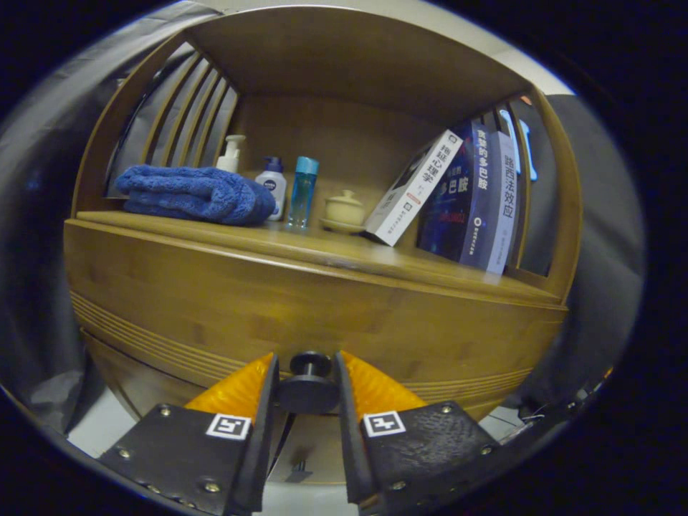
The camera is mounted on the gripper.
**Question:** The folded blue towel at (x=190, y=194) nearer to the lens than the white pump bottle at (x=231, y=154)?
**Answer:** yes

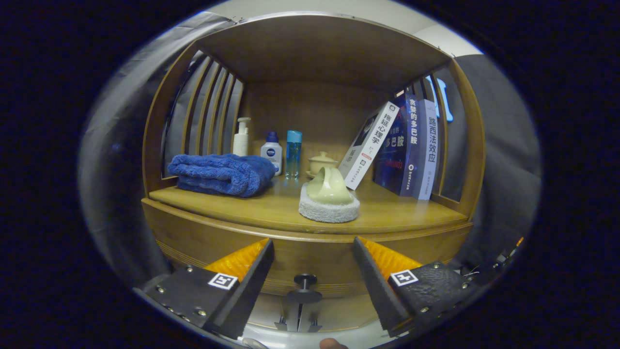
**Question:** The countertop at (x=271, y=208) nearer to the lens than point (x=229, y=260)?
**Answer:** no

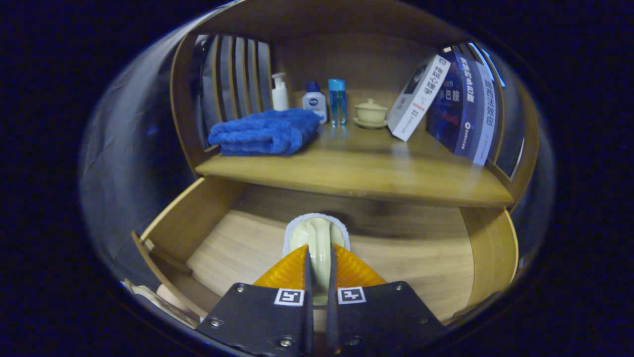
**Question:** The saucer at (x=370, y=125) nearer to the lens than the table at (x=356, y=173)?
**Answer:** no

